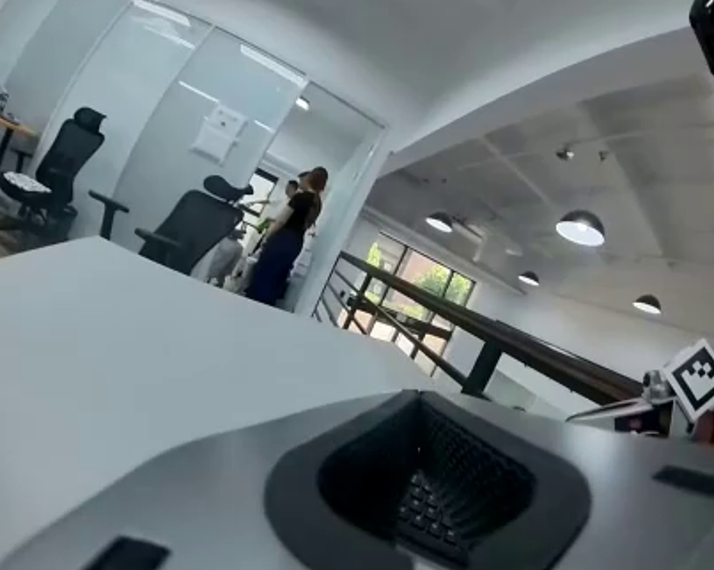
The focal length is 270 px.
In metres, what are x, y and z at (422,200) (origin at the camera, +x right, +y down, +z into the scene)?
(1.446, -1.919, 5.760)

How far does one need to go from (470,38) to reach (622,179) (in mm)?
2760

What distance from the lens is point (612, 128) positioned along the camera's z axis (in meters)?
1.867

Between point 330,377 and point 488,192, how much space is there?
5.170 m

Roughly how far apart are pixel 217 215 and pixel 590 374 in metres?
1.787

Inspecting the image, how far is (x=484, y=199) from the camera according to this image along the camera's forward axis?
4900mm

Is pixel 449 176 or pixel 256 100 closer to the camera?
pixel 256 100

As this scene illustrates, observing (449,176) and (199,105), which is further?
(449,176)

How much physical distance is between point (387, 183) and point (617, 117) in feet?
14.292

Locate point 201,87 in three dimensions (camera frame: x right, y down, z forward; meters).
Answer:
(-1.517, -1.744, 2.015)

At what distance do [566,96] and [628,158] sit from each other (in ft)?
8.590

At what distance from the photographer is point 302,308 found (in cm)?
274.0

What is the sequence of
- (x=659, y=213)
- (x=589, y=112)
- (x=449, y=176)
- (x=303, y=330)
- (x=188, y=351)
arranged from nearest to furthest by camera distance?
(x=188, y=351), (x=303, y=330), (x=589, y=112), (x=659, y=213), (x=449, y=176)

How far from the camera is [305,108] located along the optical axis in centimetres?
261.9

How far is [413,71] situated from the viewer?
2.450 metres

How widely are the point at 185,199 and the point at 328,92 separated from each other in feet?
5.603

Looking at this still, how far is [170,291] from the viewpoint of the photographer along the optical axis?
1.956 ft

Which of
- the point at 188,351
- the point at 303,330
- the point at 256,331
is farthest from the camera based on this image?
the point at 303,330

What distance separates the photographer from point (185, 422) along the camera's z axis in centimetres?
29.5

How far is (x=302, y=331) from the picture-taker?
749 mm

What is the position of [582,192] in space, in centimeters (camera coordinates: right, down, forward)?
(344.0, -143.9, 309.3)

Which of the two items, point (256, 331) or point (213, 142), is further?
point (213, 142)

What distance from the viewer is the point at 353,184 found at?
8.579ft
